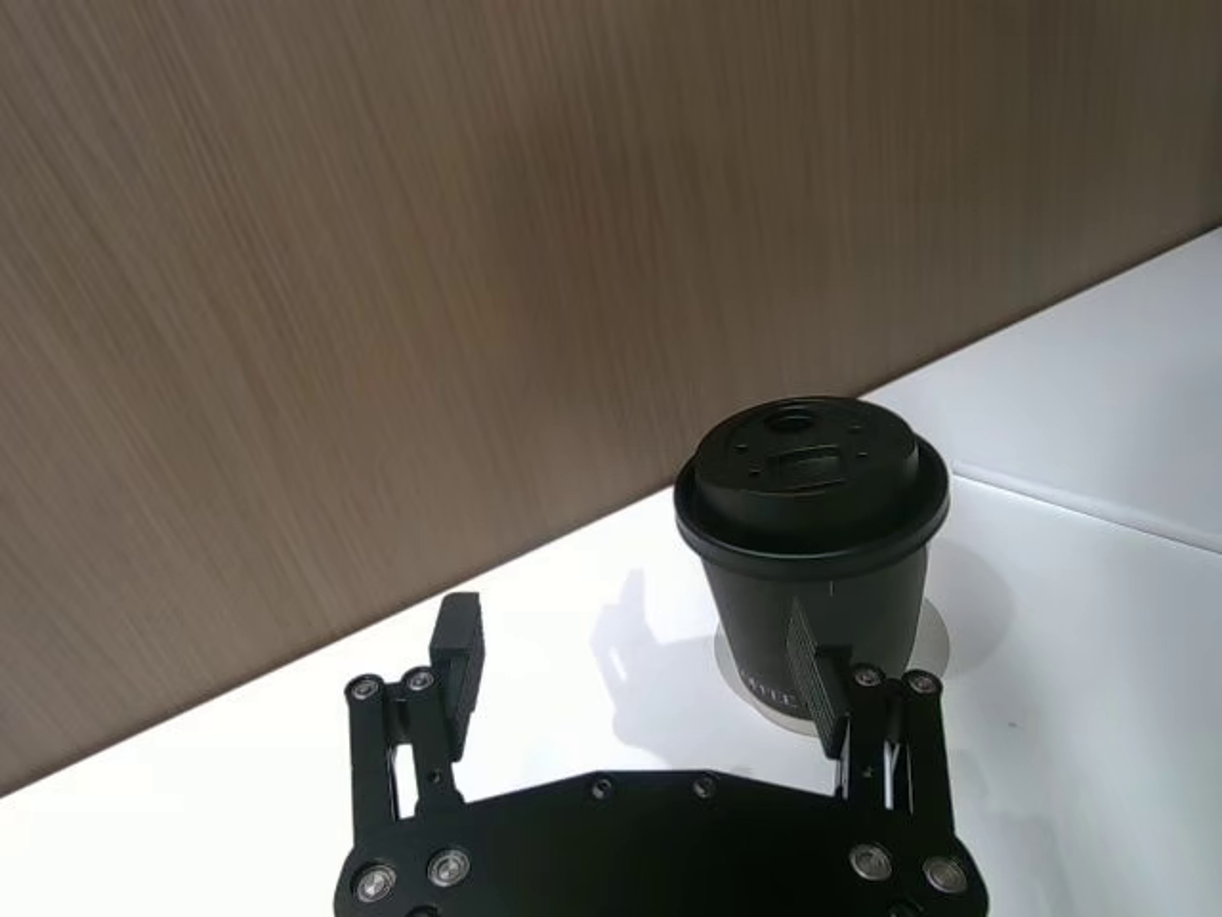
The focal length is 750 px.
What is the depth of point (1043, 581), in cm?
30.2
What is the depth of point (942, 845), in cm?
11.4
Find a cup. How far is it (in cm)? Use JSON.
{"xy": [812, 501], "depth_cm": 20.5}
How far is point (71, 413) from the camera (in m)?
0.299
